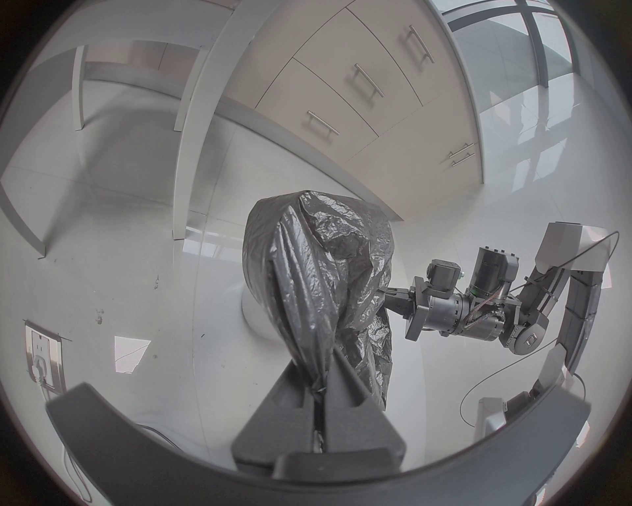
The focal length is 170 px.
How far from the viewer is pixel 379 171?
794mm

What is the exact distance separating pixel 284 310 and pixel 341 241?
0.041 meters

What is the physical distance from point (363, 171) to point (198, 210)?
748mm

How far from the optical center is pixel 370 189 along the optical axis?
0.918 m

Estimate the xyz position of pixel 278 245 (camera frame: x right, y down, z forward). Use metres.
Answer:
(-0.013, -0.003, 0.060)

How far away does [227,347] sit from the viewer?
0.306m

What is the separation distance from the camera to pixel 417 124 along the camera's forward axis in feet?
1.744

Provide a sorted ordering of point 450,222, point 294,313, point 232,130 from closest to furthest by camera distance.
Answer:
point 294,313 → point 232,130 → point 450,222

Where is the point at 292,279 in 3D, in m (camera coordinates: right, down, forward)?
(-0.008, 0.009, 0.060)

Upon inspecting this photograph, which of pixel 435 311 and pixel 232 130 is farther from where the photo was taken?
pixel 232 130

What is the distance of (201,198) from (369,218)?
0.446 meters

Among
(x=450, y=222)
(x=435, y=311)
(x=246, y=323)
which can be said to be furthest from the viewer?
(x=450, y=222)

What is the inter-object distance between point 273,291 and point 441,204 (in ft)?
4.624

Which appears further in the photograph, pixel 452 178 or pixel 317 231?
pixel 452 178

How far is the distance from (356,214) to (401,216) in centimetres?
130.7

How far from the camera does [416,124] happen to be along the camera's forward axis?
1.754 ft

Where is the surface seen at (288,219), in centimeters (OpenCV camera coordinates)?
(-1.1, -1.4, 6.8)

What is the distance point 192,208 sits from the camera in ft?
1.154

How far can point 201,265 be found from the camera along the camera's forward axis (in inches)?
13.09

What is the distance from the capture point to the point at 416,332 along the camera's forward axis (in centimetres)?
17.8

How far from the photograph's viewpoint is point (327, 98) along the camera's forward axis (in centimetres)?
46.0

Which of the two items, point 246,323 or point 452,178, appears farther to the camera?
point 452,178

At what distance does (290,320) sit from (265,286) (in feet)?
0.048
